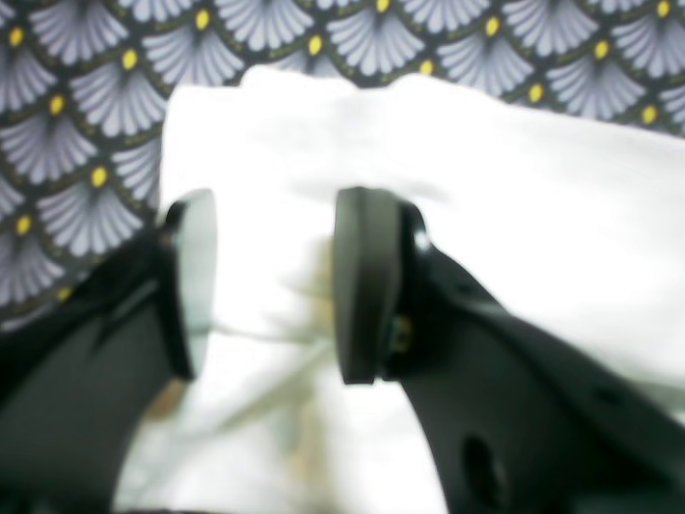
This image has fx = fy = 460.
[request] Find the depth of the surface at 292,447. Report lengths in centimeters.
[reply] 14.1 cm
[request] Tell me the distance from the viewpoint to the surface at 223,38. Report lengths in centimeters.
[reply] 14.8 cm
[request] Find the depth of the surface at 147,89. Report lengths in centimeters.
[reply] 14.2 cm
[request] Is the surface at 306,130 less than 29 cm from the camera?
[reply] Yes
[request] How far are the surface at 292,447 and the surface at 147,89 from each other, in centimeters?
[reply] 12.3 cm
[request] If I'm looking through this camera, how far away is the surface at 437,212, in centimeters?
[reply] 15.5 cm
